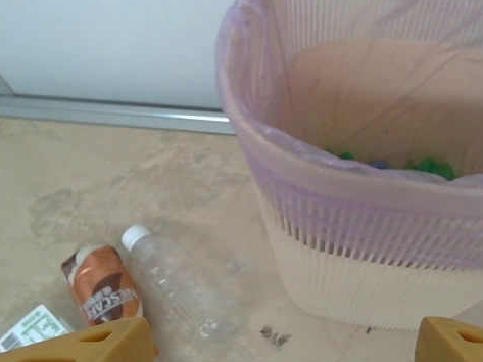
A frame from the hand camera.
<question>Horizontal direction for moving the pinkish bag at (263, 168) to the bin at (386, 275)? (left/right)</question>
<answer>Right.</answer>
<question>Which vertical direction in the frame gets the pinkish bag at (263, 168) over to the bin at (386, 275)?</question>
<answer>Down.</answer>
